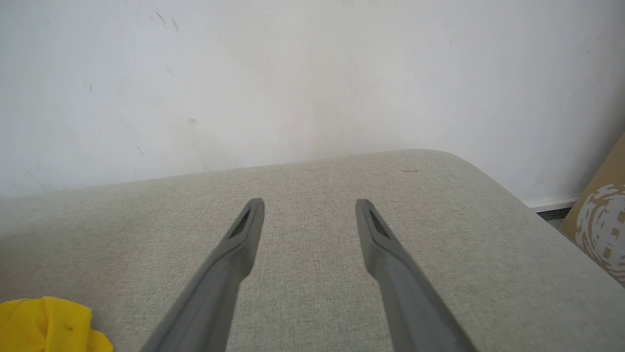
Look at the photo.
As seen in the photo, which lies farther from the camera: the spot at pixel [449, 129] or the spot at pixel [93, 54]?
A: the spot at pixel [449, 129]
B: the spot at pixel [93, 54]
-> A
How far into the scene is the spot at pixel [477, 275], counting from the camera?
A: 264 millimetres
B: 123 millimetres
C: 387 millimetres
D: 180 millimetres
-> D
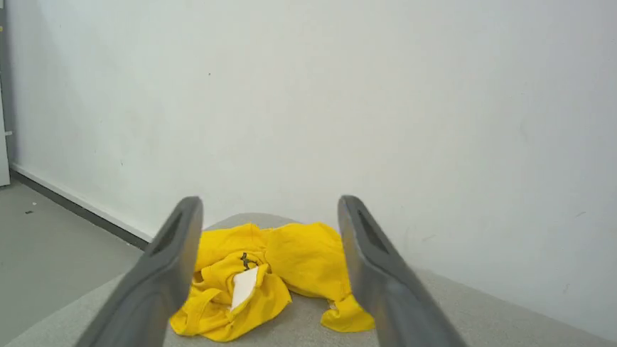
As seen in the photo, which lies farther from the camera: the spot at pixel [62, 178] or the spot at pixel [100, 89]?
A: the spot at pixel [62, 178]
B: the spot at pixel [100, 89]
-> A
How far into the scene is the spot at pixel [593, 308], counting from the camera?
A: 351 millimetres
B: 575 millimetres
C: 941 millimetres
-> B
